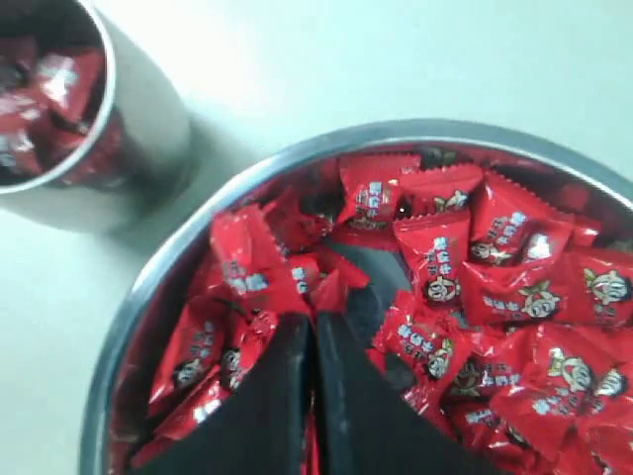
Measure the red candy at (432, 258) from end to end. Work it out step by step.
Actual span ≈ 3.5 cm
Edges: (431, 215), (435, 303)
Apparent span = √((435 - 431)² + (303 - 215)²) = 88 px
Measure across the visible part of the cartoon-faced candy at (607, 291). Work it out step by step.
Actual span ≈ 1.2 cm
Edges: (607, 272), (607, 304)
Apparent span = 304 - 272 = 32 px
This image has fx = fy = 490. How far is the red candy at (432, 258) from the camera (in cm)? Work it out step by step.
Distance = focal length × actual span / apparent span = 490 × 3.5 / 88 = 19.5 cm
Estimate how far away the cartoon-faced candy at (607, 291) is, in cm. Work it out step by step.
Distance = focal length × actual span / apparent span = 490 × 1.2 / 32 = 18.4 cm
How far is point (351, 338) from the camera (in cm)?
10.0
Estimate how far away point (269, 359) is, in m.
0.092
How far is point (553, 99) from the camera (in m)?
0.206
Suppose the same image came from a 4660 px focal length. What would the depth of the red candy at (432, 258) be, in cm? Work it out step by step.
Distance = focal length × actual span / apparent span = 4660 × 3.5 / 88 = 185.3 cm
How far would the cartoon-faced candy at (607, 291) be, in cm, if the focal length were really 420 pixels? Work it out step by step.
Distance = focal length × actual span / apparent span = 420 × 1.2 / 32 = 15.8 cm
